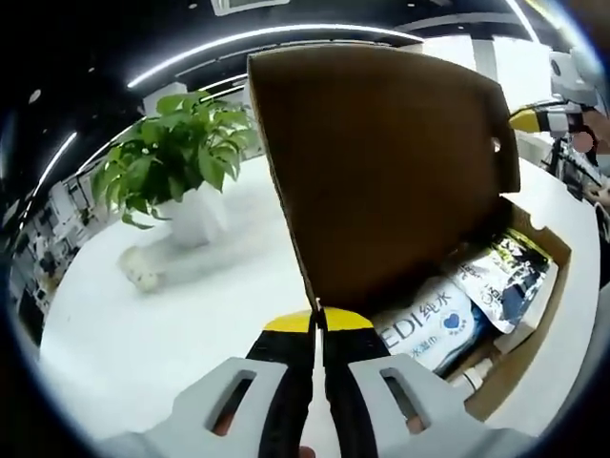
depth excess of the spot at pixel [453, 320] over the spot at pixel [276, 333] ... 42 millimeters
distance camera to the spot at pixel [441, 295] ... 147 millimeters
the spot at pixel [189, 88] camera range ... 4093 millimeters
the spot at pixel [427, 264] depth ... 171 millimeters
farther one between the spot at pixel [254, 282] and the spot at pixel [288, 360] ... The spot at pixel [254, 282]
